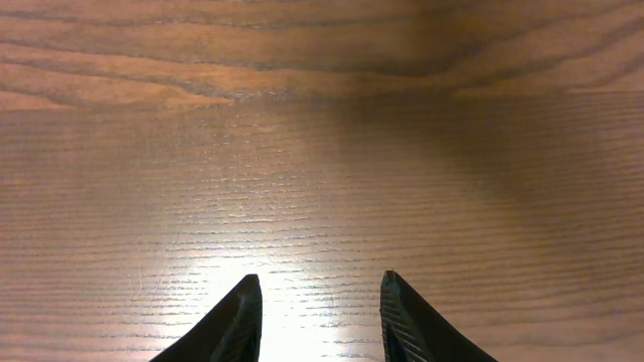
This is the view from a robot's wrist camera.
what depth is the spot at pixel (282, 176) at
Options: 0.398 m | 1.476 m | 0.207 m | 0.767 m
0.207 m
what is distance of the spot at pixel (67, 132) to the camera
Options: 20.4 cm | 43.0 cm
20.4 cm
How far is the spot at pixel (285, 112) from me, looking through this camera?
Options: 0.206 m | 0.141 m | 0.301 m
0.206 m
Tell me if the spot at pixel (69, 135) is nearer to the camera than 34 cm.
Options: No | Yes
Yes
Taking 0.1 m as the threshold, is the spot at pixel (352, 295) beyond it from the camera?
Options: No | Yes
Yes
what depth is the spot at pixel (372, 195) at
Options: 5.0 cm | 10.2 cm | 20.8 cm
20.8 cm
